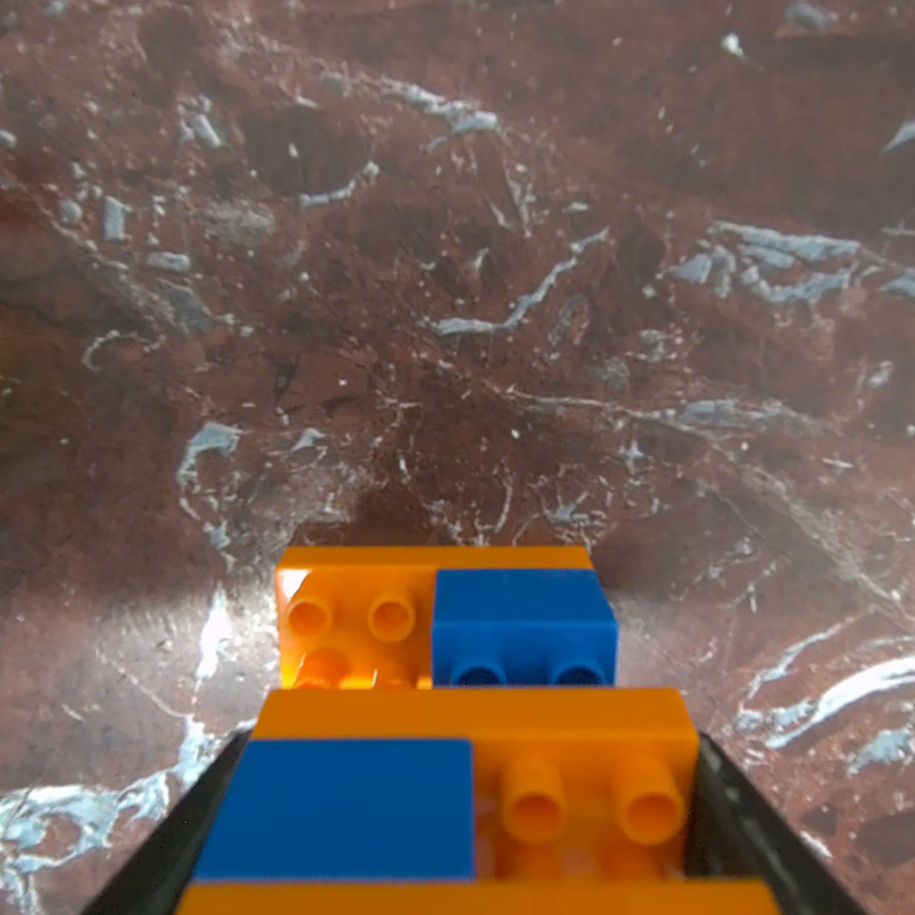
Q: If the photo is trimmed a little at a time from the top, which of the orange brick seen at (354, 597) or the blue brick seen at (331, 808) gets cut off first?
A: The orange brick.
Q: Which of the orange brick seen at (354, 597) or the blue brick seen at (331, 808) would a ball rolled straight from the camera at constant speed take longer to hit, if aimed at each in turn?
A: The orange brick.
